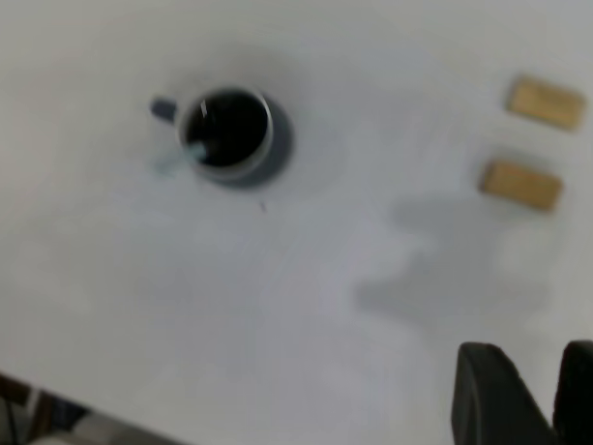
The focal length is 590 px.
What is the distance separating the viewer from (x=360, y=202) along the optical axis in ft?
1.78

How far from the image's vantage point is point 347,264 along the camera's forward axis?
54.3cm

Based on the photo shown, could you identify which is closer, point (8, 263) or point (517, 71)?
point (517, 71)

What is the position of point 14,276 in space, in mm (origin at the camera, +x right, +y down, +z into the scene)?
(-278, 53, 584)

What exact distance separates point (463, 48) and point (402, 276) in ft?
0.70

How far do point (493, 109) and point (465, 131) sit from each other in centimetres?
3.0

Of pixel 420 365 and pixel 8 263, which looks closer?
pixel 420 365

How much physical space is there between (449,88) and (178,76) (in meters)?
0.26

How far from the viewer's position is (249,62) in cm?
56.4

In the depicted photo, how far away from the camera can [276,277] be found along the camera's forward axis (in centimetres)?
55.1

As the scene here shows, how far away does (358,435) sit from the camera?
535 mm

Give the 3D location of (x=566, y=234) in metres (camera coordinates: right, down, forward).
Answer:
(0.236, 0.011, 0.520)

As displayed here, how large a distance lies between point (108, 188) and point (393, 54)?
0.30 meters

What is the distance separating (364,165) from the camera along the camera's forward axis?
0.55 meters

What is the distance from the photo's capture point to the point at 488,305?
526 mm

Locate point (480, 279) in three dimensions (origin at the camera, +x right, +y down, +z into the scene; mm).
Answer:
(164, 51, 528)

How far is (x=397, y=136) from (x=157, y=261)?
256 mm

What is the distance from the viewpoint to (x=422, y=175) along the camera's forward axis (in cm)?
53.8

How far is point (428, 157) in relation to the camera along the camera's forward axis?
53.8cm

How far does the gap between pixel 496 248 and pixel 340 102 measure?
0.636 ft
